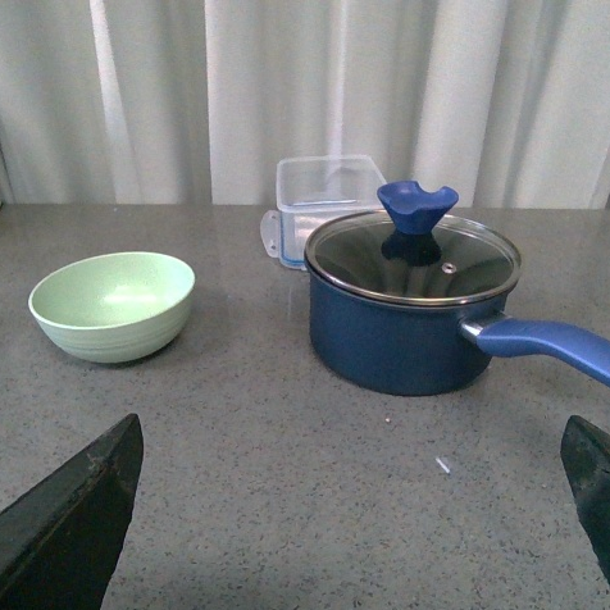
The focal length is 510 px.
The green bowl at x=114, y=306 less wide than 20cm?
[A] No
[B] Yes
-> B
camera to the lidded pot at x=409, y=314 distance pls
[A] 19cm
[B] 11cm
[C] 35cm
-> C
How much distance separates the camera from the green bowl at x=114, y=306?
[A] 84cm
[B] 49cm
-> B
